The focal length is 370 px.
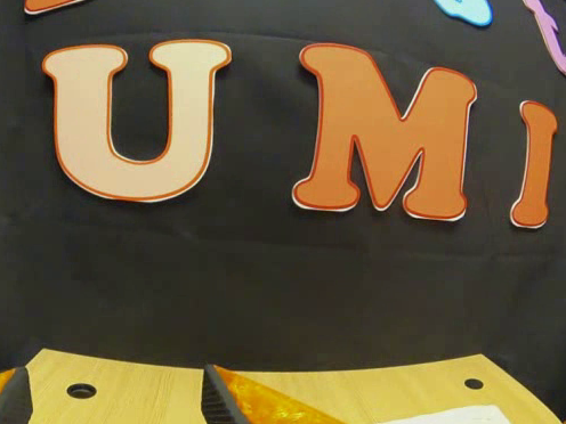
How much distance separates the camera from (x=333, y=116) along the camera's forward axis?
598mm

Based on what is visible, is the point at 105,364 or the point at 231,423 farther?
the point at 105,364

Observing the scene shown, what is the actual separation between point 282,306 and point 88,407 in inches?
16.02

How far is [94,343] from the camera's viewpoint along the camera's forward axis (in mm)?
637

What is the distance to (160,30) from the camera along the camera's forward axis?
1.779 feet

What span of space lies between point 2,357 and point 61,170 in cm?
46.8

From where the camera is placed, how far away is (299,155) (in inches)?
24.21

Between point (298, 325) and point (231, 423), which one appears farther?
point (298, 325)

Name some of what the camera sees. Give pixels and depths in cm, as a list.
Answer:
- desk (139, 406): 51.3 cm

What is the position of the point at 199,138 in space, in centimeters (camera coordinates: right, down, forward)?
(-13.3, -13.8, 58.2)

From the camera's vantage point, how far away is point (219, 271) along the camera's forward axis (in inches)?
25.13

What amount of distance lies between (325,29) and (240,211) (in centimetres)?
39.7

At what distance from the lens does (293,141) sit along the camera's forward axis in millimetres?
609

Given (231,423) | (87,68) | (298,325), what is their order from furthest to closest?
(298,325) → (87,68) → (231,423)

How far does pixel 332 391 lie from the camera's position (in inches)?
22.19

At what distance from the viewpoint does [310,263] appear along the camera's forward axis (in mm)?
663

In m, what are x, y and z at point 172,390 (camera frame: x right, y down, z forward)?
(-0.172, 0.375, 0.581)

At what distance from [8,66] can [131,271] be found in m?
0.54
